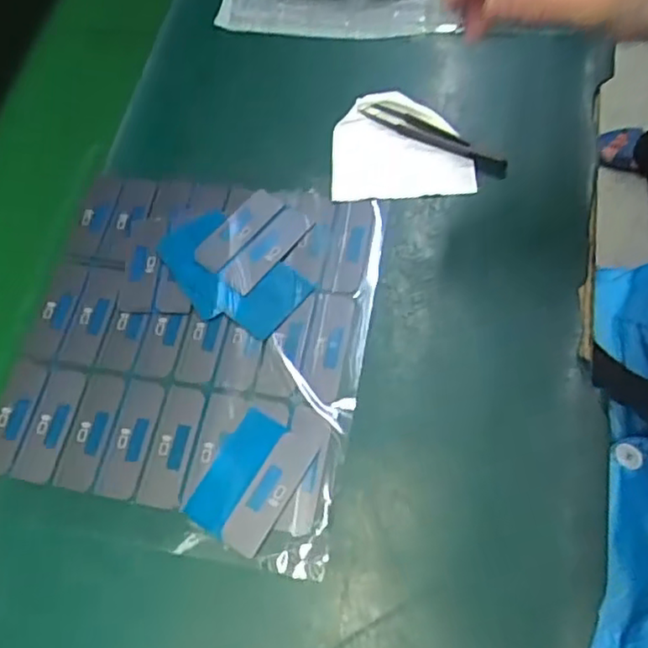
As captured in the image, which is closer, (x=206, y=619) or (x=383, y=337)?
(x=206, y=619)

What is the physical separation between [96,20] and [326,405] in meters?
0.982

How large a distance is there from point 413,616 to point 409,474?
0.072 metres

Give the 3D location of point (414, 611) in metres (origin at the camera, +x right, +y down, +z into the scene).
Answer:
(0.046, 0.146, 0.335)

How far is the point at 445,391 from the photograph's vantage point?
38.5cm

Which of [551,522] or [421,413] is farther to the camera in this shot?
[421,413]

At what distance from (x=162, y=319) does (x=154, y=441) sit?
0.081 m

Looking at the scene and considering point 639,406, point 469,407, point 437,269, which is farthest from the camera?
point 639,406

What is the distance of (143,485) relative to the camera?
38.1 cm

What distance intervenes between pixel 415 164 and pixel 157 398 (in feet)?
0.780

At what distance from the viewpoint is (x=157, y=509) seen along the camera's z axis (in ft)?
1.224

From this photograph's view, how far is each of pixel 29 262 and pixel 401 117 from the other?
0.284 m

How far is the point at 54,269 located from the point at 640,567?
454mm

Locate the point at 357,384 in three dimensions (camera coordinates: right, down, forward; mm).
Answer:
(20, 35, 388)

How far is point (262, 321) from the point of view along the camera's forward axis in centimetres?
41.8

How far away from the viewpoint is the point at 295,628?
0.337 m

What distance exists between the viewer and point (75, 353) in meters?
0.422

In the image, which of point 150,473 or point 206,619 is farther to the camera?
point 150,473

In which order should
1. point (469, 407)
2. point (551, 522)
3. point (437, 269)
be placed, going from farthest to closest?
point (437, 269) > point (469, 407) > point (551, 522)

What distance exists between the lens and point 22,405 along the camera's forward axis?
0.413 m

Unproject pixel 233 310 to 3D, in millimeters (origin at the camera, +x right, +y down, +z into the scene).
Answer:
(-58, -8, 423)

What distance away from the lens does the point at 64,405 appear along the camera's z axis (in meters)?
0.406

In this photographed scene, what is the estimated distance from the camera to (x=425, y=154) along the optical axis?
1.517 feet
